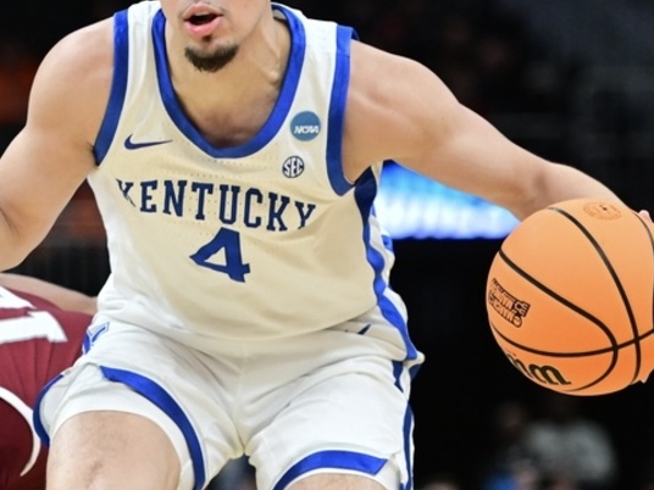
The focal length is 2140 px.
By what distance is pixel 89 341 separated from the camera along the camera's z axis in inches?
249

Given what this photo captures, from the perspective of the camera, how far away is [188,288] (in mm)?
6130

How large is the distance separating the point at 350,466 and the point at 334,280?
578mm

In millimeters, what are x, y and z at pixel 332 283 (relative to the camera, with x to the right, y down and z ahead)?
(16, 110, 6165)

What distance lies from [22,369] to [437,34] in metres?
14.5

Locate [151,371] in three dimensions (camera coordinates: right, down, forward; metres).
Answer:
(-0.49, 0.36, 6.04)

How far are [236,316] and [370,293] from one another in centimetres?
42

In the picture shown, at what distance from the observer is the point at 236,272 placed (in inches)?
238

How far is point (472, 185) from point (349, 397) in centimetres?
70

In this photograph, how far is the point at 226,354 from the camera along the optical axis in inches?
244

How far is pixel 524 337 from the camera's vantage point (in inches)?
227

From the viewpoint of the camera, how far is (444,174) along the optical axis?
605cm

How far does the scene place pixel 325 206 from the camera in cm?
603

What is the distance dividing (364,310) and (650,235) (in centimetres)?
93

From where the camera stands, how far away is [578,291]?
568cm

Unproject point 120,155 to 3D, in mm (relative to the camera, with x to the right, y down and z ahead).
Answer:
(-581, -252, 6001)

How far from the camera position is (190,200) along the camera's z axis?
19.6 feet

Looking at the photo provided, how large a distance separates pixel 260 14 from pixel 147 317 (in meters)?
0.96
